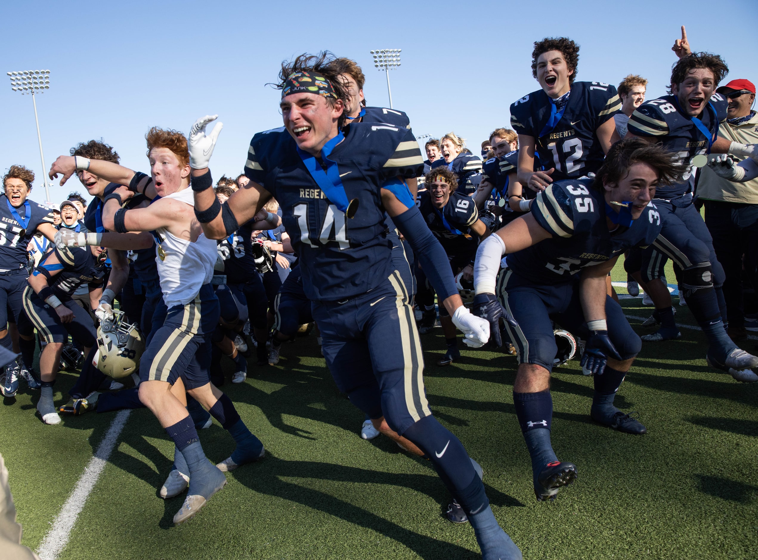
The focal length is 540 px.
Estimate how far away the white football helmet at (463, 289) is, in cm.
534.0
